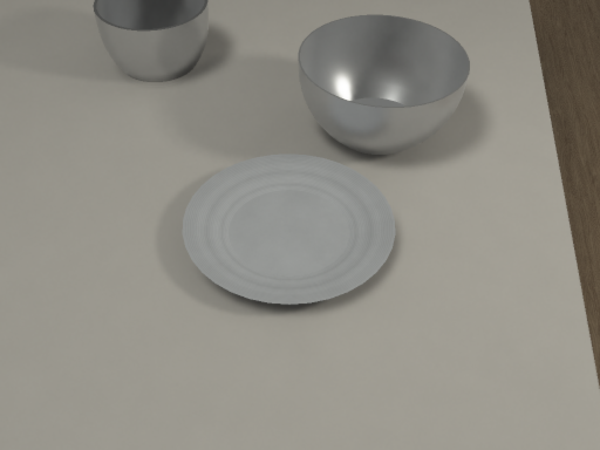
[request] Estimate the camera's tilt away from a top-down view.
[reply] 45 deg
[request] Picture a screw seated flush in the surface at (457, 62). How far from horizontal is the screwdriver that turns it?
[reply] 6 deg
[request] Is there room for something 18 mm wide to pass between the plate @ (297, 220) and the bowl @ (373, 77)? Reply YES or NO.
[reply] YES
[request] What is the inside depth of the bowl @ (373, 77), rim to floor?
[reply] 104 mm
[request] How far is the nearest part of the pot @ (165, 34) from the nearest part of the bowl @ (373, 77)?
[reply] 163 mm
